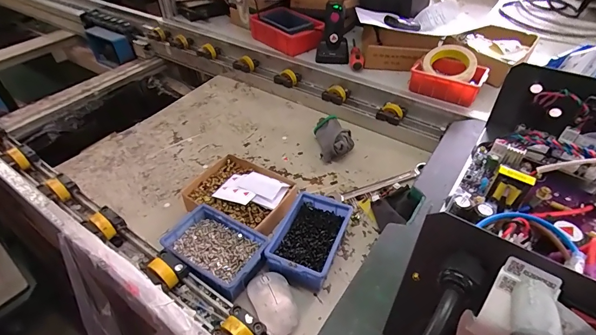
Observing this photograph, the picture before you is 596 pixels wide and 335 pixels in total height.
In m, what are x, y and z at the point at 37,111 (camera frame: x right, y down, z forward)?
(-0.821, -0.177, 1.072)

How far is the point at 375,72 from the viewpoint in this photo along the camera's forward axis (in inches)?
33.47

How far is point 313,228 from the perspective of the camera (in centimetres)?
56.6

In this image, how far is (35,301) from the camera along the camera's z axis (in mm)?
1231

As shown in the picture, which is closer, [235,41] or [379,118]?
[379,118]

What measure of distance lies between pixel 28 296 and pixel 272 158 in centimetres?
108.9

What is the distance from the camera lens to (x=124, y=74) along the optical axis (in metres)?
1.197

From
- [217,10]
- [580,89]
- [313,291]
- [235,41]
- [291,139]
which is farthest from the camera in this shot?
[217,10]

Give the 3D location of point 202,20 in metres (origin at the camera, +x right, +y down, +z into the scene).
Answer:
(-0.337, -0.516, 1.194)

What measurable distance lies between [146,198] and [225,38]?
2.004 feet

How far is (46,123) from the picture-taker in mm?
1030

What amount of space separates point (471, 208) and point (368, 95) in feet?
1.961

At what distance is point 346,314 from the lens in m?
0.396

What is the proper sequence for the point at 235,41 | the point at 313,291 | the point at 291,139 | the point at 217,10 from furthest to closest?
1. the point at 217,10
2. the point at 235,41
3. the point at 291,139
4. the point at 313,291

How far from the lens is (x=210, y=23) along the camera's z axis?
1178 millimetres

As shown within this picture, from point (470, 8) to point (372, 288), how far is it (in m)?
1.431

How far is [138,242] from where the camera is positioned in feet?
1.832

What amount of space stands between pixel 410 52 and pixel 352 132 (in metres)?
0.248

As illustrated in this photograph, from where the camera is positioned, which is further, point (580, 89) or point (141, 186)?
point (141, 186)

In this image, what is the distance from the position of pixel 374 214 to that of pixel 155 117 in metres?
0.631

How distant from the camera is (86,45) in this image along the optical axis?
161.7 centimetres

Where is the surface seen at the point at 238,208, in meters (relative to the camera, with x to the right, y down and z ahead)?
(-0.105, 0.073, 0.600)
